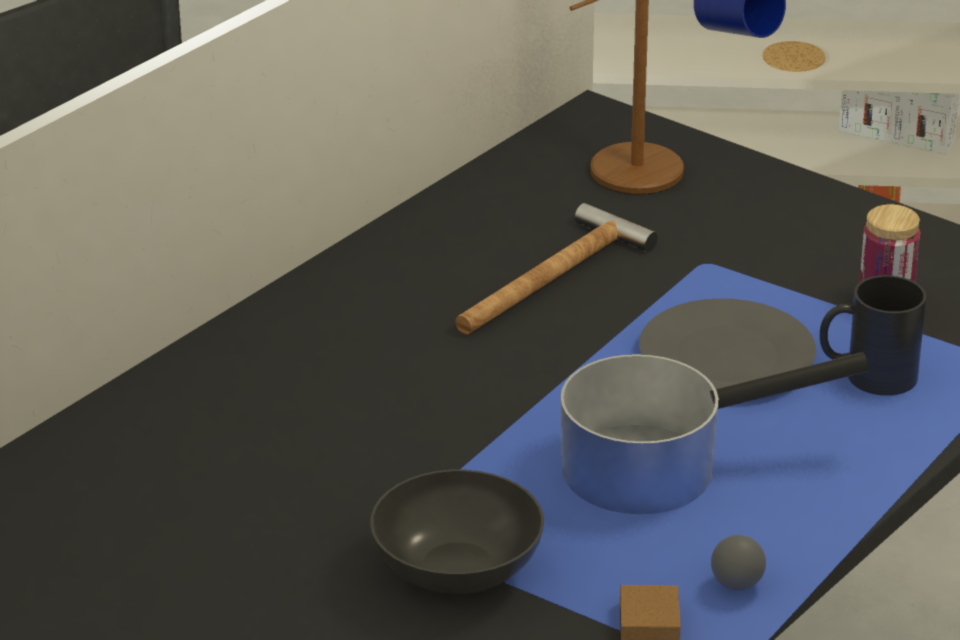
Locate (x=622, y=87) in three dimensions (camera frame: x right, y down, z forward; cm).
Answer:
(28.4, -46.4, 541.6)

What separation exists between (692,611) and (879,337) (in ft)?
1.521

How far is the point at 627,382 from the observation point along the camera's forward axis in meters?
3.016

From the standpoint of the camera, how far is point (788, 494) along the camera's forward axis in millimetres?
2941

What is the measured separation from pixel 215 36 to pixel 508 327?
49.2 centimetres

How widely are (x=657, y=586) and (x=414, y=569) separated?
0.818ft

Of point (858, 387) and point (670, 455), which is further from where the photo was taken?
point (858, 387)

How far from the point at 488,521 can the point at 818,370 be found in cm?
39.7

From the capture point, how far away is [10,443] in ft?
9.937

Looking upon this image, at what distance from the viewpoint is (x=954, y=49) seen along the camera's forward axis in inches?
161.59

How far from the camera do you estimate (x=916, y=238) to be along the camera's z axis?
125.15 inches

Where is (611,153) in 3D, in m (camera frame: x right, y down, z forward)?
(0.172, -0.218, 3.554)

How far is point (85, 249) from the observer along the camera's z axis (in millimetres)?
3022

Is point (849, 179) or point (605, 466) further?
point (849, 179)

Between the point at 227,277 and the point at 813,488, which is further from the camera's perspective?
the point at 227,277

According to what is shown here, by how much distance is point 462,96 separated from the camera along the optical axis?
350.2cm

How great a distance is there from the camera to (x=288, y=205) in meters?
3.289
